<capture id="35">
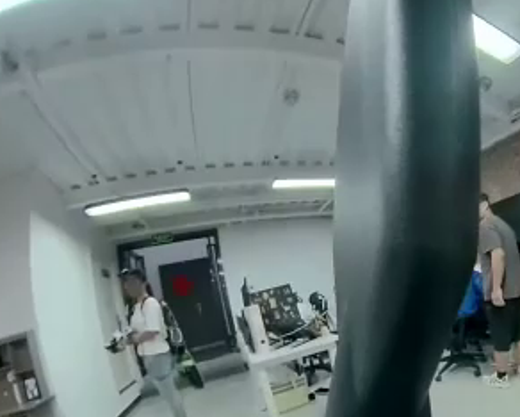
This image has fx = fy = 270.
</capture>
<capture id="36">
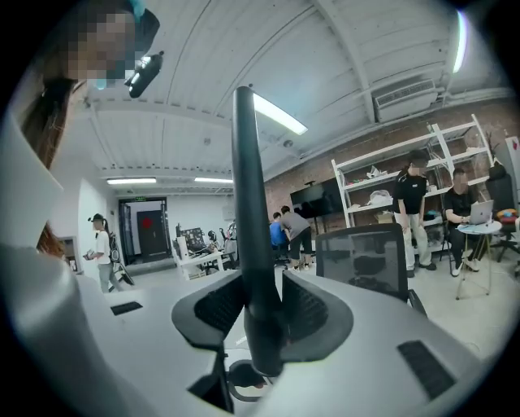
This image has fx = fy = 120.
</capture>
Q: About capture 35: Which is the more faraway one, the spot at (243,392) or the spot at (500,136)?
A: The spot at (243,392)
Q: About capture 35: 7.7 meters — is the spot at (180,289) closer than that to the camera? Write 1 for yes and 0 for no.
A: 1
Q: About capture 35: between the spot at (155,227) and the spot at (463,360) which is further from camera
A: The spot at (155,227)
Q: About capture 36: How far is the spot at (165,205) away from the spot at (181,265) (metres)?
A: ~4.36 meters
